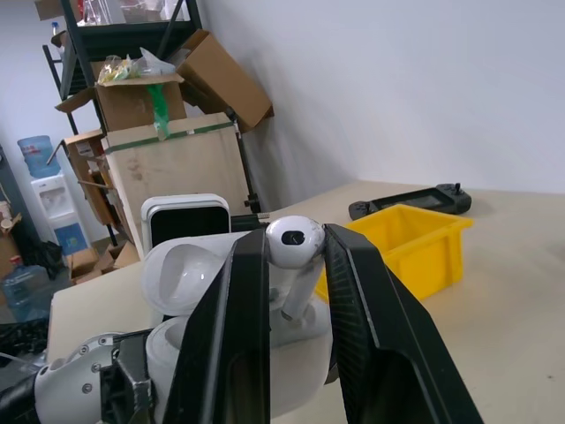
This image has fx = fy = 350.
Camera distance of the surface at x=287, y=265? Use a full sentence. The camera sees the surface at x=287, y=265 at a depth of 0.096 m.
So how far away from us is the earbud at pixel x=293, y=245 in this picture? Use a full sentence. The depth of the earbud at pixel x=293, y=245 is 0.096 m.
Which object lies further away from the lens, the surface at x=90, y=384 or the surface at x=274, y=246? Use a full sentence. Looking at the surface at x=90, y=384 and the surface at x=274, y=246, the one further back is the surface at x=90, y=384.
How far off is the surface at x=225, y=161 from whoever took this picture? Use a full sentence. The distance between the camera and the surface at x=225, y=161 comes out to 1.144 m.
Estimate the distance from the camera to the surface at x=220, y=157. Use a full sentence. In camera coordinates, the surface at x=220, y=157 has a depth of 1.133 m.
